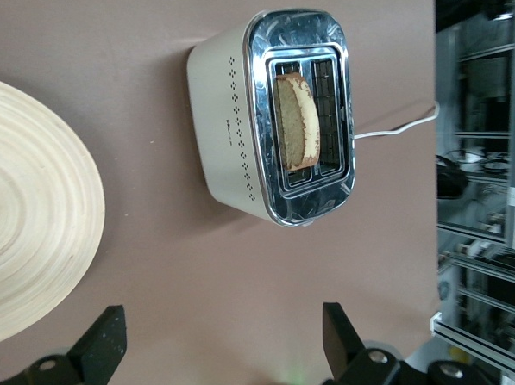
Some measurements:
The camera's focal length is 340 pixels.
> Which way should the end effector shift to line up with the bread, left or right?
Right.
> What's the distance from my viewpoint to the toaster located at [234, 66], in inches?
14.2 inches.
> Compute the lateral displacement of the plate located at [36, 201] from the center of the fingertips. Give it in inches.
Left 8.9 inches.
> How far is the bread in front of your fingers, counting only the direction they point, in inches?
7.6 inches.
> fingertips to the plate, forward component along the gripper's axis only, in inches?
8.6 inches.
